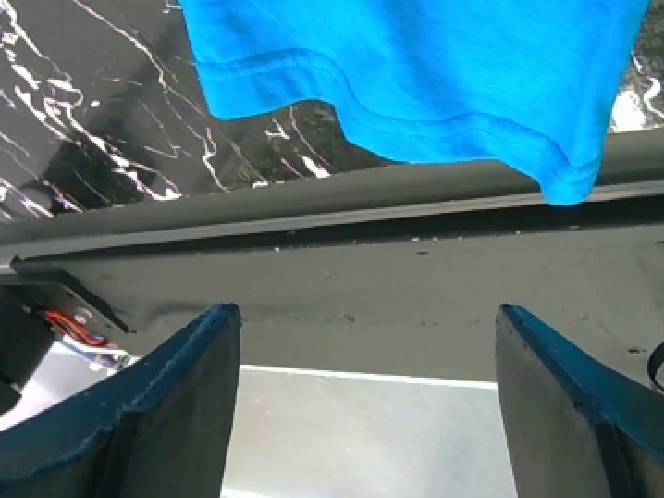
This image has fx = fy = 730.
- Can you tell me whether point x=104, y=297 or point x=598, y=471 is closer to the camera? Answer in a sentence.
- Between point x=104, y=297 and point x=598, y=471, the one more in the foreground is point x=598, y=471.
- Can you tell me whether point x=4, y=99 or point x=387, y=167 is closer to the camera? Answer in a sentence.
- Between point x=4, y=99 and point x=387, y=167, the one more in the foreground is point x=387, y=167.
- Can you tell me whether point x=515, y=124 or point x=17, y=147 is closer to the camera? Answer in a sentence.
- Between point x=515, y=124 and point x=17, y=147, the one more in the foreground is point x=515, y=124.
